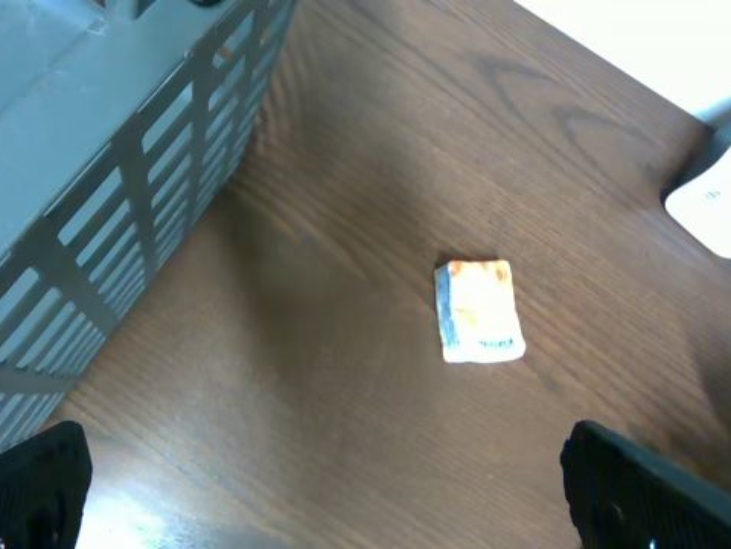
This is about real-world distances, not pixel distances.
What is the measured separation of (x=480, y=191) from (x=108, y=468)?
1.161ft

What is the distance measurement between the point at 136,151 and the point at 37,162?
0.113ft

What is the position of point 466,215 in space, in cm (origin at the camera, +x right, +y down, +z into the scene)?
(8.4, -5.0, 42.7)

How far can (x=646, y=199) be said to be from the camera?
0.494 metres

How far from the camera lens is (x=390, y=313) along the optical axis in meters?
0.382

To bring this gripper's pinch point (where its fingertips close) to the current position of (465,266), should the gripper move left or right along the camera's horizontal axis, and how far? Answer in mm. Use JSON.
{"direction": "right", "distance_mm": 83}

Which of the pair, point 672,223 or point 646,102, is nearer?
point 672,223

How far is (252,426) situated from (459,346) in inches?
6.20

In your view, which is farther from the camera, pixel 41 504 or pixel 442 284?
pixel 442 284

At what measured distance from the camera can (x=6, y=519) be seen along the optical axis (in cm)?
6.9

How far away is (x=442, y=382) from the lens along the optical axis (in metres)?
0.380

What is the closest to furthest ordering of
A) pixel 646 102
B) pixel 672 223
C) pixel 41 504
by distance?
pixel 41 504 < pixel 672 223 < pixel 646 102

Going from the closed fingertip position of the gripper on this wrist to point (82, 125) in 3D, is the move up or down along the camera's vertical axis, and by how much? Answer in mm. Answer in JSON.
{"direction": "up", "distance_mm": 72}

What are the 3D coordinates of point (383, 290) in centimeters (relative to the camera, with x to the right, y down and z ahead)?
(1.3, 1.2, 38.5)

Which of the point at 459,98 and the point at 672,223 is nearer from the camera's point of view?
the point at 459,98

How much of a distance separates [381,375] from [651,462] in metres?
0.296

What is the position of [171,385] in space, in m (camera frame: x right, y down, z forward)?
(-0.130, 0.074, 0.320)

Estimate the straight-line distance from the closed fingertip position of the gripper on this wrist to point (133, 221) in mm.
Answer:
136

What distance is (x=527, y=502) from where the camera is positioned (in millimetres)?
374

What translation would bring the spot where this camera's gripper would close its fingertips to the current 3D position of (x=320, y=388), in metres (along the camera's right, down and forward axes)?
(-0.023, 0.047, 0.256)

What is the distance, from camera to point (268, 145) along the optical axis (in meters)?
0.390

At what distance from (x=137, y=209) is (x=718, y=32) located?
53.6cm

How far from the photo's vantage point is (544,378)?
407 mm

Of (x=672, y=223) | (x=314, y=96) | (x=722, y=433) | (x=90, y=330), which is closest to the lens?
(x=90, y=330)

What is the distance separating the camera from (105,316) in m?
0.252

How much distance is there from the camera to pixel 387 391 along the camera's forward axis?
36.4 cm

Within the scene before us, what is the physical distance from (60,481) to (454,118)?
43.2 centimetres
